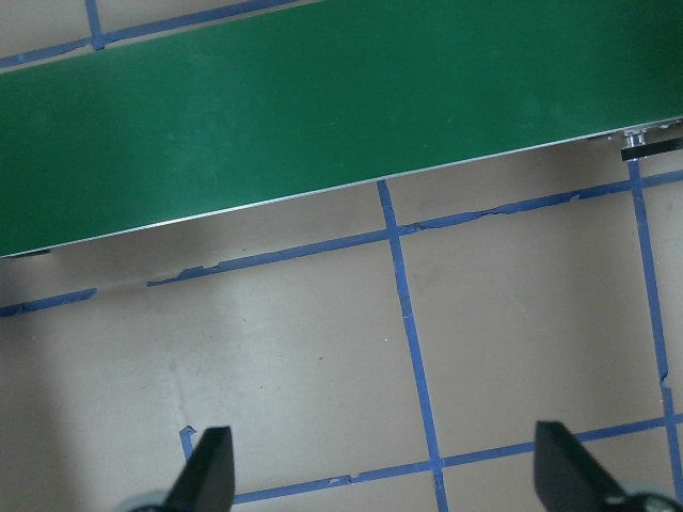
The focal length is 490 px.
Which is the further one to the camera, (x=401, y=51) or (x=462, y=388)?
(x=462, y=388)

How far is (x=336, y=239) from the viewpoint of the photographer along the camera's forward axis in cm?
49.0

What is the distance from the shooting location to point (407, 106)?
0.41 m

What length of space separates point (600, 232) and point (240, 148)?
352 millimetres

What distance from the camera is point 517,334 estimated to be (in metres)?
0.49

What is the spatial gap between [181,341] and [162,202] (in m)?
0.16

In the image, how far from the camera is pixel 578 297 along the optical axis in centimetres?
49.0

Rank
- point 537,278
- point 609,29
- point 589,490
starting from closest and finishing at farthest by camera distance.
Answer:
point 589,490 → point 609,29 → point 537,278

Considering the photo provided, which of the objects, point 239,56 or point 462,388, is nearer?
point 239,56

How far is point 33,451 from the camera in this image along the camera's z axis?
1.692ft

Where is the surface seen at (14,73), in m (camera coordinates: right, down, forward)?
(-0.277, -0.153, 0.410)

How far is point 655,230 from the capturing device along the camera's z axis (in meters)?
0.48

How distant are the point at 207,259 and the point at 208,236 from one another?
24 millimetres

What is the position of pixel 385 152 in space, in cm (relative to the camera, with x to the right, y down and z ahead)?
(3.3, -8.5, 40.7)

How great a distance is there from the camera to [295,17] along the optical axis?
402mm

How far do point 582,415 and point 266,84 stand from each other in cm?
44.1

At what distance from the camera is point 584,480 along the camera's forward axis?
11.4 cm

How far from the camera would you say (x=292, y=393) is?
0.51m

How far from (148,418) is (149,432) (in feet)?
0.05

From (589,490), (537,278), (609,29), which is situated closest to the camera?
(589,490)

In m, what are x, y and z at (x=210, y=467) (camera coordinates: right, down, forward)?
(-0.034, 0.053, 0.122)

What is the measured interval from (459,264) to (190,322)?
0.28 m
